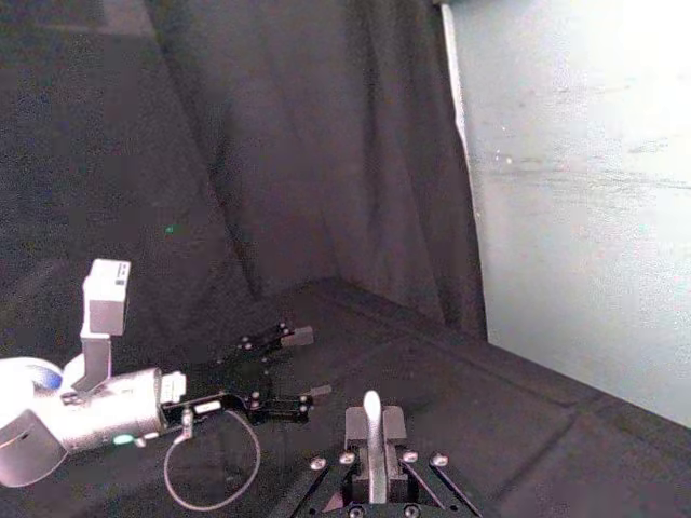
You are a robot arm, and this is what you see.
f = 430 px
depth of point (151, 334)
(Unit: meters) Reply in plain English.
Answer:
Seen from the camera, point (151, 334) lies at a depth of 0.801m.
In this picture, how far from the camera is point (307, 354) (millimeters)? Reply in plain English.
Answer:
The distance from the camera to point (307, 354) is 641mm.
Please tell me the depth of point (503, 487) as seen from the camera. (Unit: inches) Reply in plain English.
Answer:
The distance from the camera to point (503, 487) is 14.6in.
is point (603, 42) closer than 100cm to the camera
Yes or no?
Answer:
Yes.
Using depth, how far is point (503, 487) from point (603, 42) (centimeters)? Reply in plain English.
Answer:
As the crow flies, point (503, 487) to point (603, 42) is 59.9cm.
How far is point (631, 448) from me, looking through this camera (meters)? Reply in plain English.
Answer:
Point (631, 448) has a depth from the camera of 0.376m.
